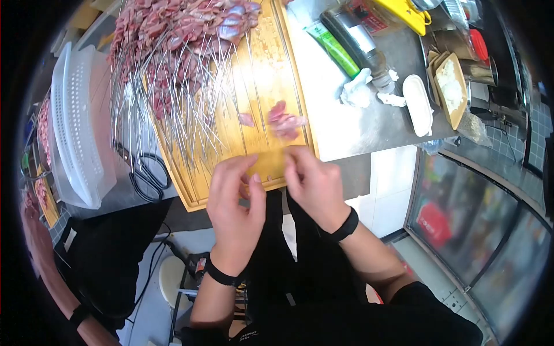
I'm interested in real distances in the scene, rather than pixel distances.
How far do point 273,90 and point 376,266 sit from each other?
1.134 ft

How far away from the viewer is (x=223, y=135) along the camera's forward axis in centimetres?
26.7

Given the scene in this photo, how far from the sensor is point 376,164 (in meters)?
1.277

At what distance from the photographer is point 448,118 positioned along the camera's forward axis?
0.281m

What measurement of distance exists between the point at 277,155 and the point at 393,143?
0.266 meters

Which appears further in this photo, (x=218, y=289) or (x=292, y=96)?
(x=292, y=96)

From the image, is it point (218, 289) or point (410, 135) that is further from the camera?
point (410, 135)

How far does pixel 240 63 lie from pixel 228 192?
19.7 cm

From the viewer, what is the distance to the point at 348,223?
296mm

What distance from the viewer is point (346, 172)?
1219 mm

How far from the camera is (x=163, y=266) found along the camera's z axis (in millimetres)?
875

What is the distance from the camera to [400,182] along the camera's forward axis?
55.94 inches

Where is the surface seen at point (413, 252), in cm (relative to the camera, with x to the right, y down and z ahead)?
(135.6, 82.1, 143.3)

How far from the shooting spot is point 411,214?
1533mm

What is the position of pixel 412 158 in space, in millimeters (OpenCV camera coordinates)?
(1157, -175, 1353)

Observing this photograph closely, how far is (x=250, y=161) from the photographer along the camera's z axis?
0.214m

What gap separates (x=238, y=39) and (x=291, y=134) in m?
0.172

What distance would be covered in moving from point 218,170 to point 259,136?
103 millimetres

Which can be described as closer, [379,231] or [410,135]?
[410,135]

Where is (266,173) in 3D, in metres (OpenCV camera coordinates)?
(-0.037, -0.006, 0.301)

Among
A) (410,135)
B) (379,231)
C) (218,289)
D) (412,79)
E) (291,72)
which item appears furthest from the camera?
(379,231)

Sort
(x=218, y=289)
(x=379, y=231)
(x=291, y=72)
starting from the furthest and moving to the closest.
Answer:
(x=379, y=231) → (x=291, y=72) → (x=218, y=289)

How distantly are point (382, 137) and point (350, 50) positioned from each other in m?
0.193
